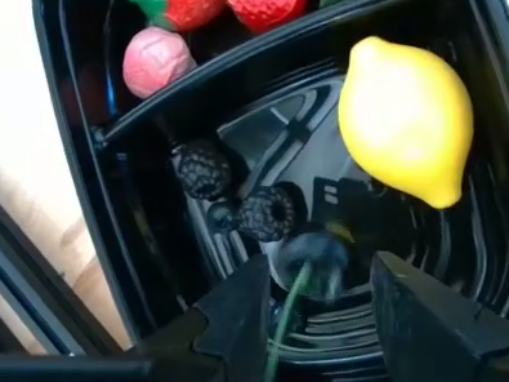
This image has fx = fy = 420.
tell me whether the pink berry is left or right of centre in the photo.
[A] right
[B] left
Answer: [B] left
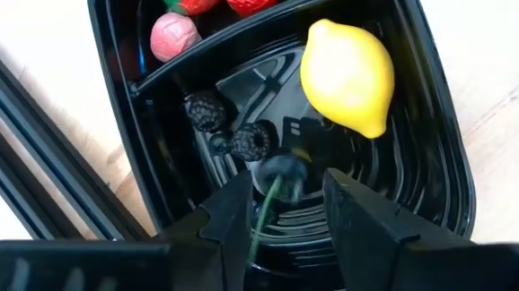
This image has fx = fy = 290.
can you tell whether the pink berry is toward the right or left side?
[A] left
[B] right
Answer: [A] left
